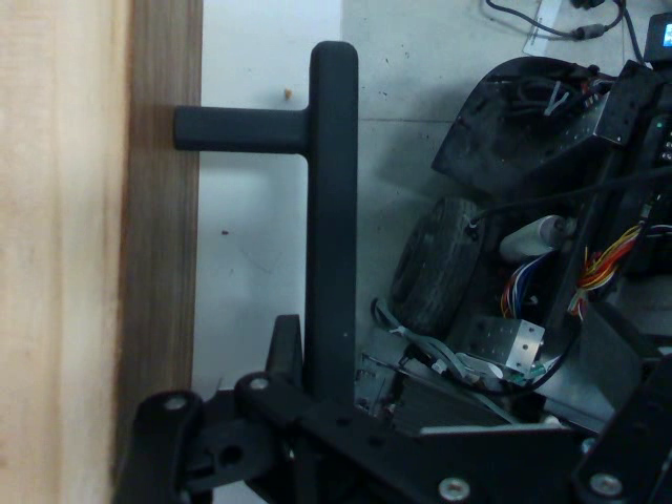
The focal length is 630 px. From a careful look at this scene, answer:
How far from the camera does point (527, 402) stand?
2.086ft

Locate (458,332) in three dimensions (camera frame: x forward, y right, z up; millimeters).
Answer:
(648, 124, -83)

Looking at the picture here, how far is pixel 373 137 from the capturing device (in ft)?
2.528

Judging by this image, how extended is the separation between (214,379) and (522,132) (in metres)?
0.516

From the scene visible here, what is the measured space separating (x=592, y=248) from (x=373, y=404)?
0.287 meters

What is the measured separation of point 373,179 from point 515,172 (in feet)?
0.567

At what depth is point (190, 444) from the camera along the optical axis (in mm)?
119

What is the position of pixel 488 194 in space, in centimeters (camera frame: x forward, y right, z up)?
(69.2, 16.5, 6.2)

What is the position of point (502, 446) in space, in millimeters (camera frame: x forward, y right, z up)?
(113, 29, -35)

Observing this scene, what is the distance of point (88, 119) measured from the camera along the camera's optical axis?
106 millimetres

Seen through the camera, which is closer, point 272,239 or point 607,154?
point 272,239

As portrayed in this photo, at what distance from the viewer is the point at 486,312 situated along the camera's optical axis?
2.112 ft

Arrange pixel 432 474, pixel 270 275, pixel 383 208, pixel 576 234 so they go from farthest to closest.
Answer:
1. pixel 383 208
2. pixel 576 234
3. pixel 270 275
4. pixel 432 474

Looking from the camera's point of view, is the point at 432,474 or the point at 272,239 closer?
the point at 432,474

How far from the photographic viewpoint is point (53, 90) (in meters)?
0.104

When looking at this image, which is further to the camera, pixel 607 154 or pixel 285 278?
pixel 607 154

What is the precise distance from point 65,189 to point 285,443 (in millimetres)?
61

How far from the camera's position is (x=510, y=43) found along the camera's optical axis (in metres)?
0.791

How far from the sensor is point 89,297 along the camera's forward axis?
0.107 m

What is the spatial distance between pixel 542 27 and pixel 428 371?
45.8cm

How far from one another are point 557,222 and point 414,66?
0.317m

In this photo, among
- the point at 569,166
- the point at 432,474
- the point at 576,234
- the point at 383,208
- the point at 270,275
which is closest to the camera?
the point at 432,474

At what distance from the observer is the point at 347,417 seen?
0.116 metres
